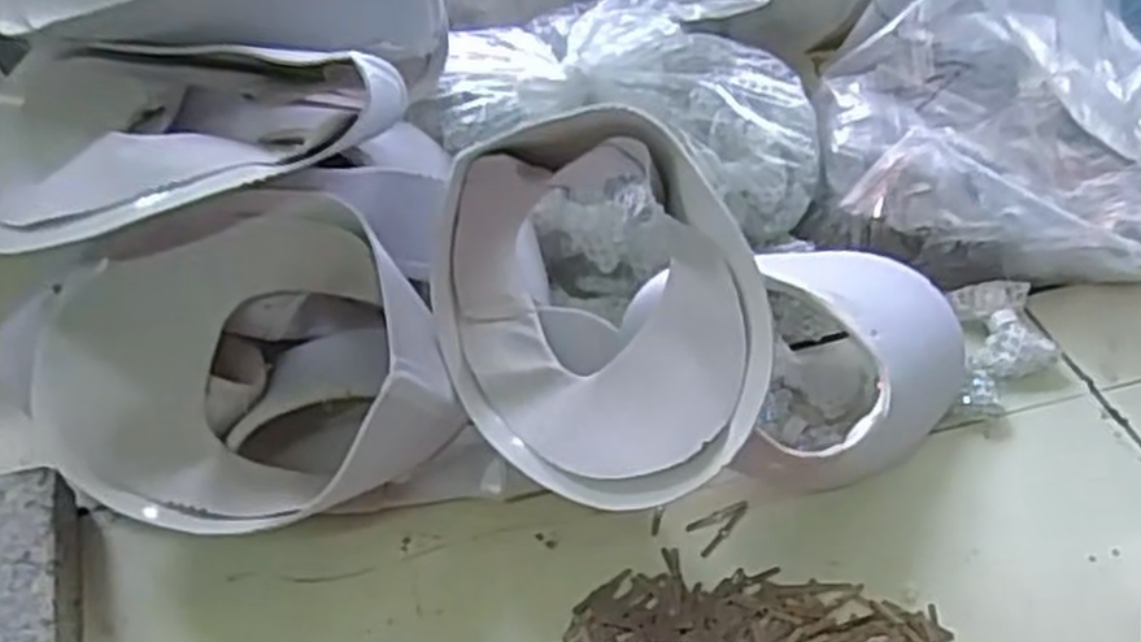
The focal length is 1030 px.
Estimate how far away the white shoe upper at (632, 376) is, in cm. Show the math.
Edges: (601, 107), (601, 511)
Actual size ≈ 15.3 cm
Apparent size = 511 - 107 = 404 px
Depth = focal length · actual size / apparent size = 1030 · 15.3 / 404 = 39.0 cm
